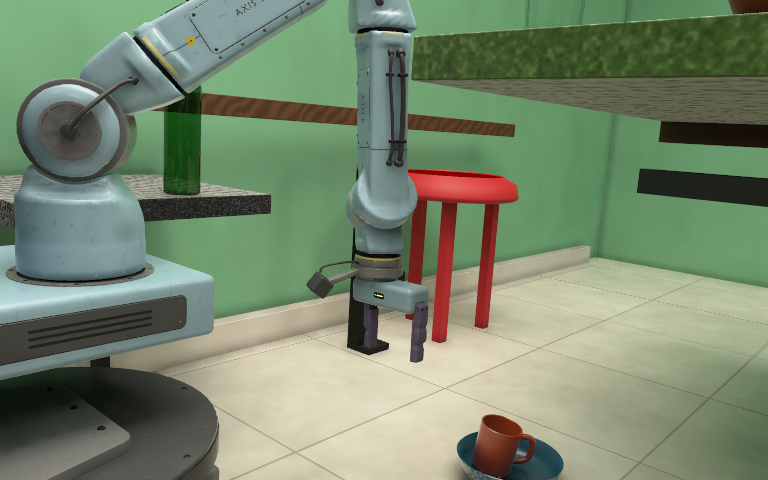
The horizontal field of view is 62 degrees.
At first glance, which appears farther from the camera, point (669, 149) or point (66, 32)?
point (669, 149)

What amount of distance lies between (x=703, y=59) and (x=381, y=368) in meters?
1.34

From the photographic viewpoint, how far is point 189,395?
912 mm

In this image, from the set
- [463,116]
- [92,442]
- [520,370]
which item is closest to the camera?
[92,442]

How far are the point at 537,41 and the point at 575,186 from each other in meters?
2.88

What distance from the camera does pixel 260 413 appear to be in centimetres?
143.2

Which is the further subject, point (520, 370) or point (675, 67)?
point (520, 370)

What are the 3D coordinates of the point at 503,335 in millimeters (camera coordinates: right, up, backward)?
(398, -318, -2119)

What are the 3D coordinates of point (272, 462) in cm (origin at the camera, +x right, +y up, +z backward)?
(-21.5, -42.8, -122.6)

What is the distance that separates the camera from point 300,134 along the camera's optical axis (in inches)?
75.90

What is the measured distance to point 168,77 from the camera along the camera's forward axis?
749mm

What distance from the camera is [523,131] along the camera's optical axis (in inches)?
114.10

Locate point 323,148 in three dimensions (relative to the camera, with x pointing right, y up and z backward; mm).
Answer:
(-191, 288, -2006)

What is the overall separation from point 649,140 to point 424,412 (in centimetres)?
258.7

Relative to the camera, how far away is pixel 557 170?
320.4cm

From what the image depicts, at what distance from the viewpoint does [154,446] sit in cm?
76.4

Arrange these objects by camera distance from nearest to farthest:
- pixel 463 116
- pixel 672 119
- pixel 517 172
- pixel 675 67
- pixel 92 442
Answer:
1. pixel 675 67
2. pixel 92 442
3. pixel 672 119
4. pixel 463 116
5. pixel 517 172

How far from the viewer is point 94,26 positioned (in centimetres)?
143.4

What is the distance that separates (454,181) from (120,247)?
1247mm

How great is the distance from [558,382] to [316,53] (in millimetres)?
1184

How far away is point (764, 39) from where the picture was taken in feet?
1.66

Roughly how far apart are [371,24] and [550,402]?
113.2 cm

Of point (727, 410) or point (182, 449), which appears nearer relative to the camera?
point (182, 449)
